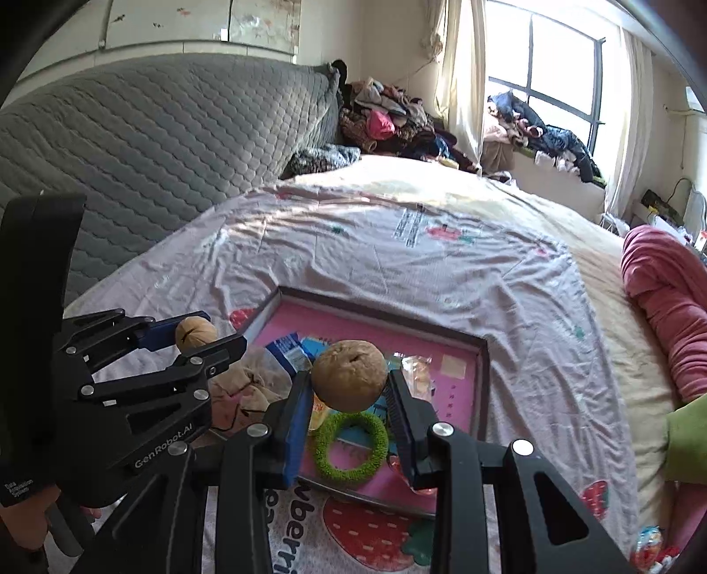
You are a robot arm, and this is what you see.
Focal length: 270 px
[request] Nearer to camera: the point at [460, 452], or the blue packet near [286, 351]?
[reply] point at [460, 452]
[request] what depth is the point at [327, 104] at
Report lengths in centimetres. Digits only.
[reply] 115.3
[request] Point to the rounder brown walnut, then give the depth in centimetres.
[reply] [348, 382], 10.3 cm
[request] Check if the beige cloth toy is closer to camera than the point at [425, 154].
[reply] Yes.
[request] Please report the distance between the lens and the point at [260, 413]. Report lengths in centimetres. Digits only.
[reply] 23.5
